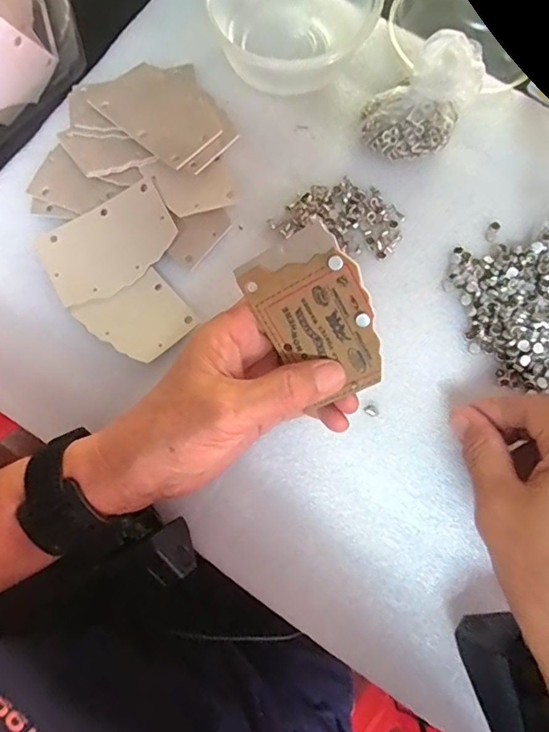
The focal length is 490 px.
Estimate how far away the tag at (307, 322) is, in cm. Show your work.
Endpoints: (277, 244), (367, 388)
Real size ≈ 8.5 cm
Size in the image = √((367 - 277)² + (388 - 244)²) = 170 px
Distance from the camera = focal length · real size / size in the image = 490 · 8.5 / 170 = 24.5 cm
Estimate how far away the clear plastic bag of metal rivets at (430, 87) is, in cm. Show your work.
Endpoints: (479, 44), (378, 153)
Real size ≈ 9.4 cm
Size in the image = √((479 - 378)² + (153 - 44)²) = 149 px
Distance from the camera = focal length · real size / size in the image = 490 · 9.4 / 149 = 30.9 cm
